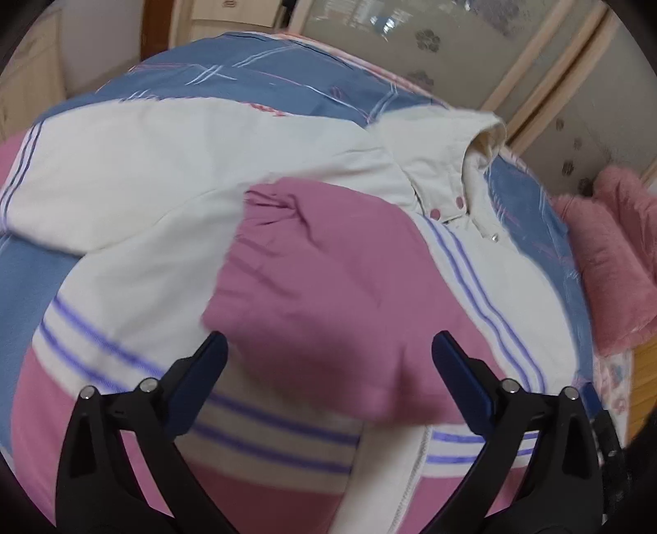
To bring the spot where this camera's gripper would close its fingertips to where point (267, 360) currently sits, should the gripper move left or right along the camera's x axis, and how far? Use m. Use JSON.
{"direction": "left", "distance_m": 0.032}

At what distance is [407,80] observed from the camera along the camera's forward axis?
27.33 inches

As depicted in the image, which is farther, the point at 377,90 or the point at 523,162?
the point at 523,162

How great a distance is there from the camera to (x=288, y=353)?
0.126 metres

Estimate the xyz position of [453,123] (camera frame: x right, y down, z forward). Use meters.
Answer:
(0.162, -0.177, 0.261)

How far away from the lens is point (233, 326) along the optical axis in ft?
0.404

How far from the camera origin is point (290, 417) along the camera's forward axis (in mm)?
121

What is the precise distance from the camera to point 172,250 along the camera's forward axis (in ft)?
0.395

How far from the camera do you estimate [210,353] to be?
91mm

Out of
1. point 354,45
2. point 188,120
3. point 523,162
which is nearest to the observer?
point 188,120

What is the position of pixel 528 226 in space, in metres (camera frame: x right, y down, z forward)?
(0.471, -0.084, 0.454)

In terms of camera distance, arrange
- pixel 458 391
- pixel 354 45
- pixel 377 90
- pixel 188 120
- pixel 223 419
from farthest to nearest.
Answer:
pixel 354 45
pixel 377 90
pixel 188 120
pixel 223 419
pixel 458 391

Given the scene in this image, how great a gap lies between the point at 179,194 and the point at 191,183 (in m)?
0.013

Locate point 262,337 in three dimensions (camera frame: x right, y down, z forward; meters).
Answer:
(-0.035, 0.040, 0.125)

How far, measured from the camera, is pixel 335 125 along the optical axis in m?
0.230

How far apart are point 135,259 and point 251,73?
37.5 cm

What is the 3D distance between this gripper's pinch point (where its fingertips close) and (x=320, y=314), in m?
0.009

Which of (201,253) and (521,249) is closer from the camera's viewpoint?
(201,253)

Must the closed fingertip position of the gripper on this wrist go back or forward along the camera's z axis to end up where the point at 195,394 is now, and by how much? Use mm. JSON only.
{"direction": "back", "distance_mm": 56}

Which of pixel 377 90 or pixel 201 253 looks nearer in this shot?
pixel 201 253

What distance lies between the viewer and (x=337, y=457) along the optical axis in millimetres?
117

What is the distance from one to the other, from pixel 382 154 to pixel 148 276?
235 millimetres

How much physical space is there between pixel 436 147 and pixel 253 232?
23.3cm

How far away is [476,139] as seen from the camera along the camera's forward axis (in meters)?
0.389

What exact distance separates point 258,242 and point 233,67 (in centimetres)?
38.5

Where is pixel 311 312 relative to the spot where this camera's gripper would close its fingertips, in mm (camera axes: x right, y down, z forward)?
(-9, -7, 4)

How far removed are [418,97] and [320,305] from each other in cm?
69.2
